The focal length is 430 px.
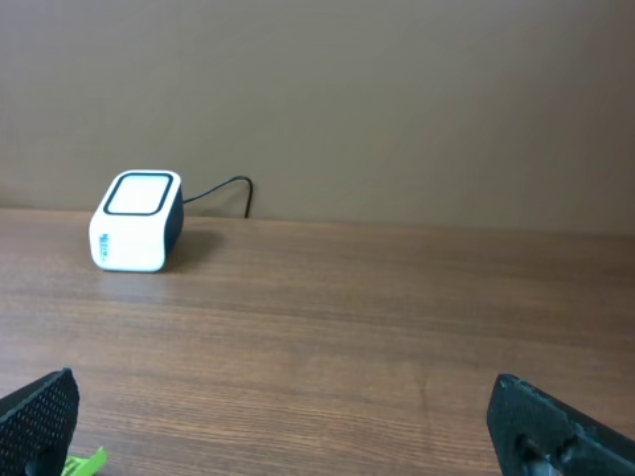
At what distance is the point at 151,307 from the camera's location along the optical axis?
1.395 ft

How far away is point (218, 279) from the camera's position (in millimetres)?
477

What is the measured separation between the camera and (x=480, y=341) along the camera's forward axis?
0.401m

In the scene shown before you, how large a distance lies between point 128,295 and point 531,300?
0.423 meters

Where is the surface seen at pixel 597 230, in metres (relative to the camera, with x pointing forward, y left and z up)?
(0.627, -0.388, 0.010)

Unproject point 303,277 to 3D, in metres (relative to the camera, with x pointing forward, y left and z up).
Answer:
(0.490, 0.017, -0.044)

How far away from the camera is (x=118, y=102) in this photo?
22.66 inches

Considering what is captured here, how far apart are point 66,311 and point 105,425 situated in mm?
165

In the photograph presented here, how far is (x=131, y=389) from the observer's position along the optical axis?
1.073 feet

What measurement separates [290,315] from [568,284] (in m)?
0.314

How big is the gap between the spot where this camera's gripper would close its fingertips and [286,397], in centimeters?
25.2

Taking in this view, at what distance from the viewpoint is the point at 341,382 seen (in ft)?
1.136

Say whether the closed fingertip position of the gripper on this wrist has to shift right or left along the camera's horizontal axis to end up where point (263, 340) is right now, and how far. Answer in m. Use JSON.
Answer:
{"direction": "left", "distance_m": 0.041}

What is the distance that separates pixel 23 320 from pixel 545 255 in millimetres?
598

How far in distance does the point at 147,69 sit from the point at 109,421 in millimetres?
447

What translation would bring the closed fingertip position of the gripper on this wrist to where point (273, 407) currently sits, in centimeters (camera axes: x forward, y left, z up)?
(22.5, 2.6, -9.3)

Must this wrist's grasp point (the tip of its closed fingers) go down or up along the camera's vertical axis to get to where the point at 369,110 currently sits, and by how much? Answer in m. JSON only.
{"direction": "up", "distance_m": 0.201}

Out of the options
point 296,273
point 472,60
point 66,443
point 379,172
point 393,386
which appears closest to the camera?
point 66,443

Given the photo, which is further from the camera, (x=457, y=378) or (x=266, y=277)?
(x=266, y=277)

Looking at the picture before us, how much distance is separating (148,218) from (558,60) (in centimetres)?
51.7

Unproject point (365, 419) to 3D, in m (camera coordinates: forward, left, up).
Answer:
(0.315, -0.034, -0.132)

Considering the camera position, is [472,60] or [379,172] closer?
[472,60]

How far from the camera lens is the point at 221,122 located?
58.2 cm

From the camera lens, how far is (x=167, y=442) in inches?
11.32

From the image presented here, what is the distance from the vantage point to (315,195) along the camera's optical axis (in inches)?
24.54

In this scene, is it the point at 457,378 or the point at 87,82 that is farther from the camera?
the point at 87,82

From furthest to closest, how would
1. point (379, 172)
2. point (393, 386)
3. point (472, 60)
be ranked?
point (379, 172)
point (472, 60)
point (393, 386)
